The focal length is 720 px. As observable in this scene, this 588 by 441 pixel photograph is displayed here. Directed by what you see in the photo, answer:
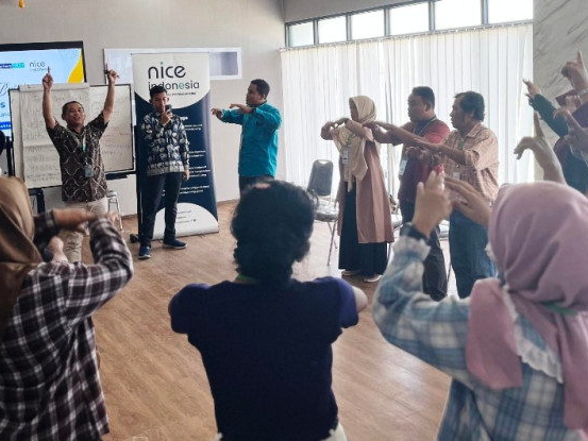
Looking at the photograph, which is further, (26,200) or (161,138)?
(161,138)

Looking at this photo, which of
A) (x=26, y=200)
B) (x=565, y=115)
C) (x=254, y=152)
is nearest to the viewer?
(x=26, y=200)

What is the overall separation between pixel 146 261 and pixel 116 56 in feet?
10.2

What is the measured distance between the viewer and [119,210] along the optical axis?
861cm

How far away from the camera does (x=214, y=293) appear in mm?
1571

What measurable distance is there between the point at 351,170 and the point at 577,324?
167 inches

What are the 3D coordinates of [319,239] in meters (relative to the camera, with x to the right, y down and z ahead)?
(0.26, 0.19, 7.36)

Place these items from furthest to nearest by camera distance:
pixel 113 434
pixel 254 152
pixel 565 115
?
pixel 254 152
pixel 113 434
pixel 565 115

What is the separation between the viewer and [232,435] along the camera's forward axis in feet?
5.29

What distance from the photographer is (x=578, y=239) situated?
50.8 inches

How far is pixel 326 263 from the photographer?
20.8 feet

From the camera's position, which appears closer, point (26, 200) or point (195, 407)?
point (26, 200)

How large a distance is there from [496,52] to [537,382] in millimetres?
5640

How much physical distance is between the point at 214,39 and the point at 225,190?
197cm

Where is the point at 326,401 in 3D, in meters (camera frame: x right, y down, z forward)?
(0.07, 0.41, 1.64)

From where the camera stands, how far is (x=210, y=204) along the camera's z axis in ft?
24.8

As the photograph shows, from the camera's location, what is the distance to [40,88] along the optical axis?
6509mm

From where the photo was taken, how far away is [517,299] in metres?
1.40

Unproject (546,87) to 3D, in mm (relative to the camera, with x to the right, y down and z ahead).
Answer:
(1857, -980, 5378)

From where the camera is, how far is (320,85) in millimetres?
9059

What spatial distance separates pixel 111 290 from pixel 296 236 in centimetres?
51

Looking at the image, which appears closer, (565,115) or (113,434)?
(565,115)

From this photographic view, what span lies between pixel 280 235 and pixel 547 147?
0.90 m
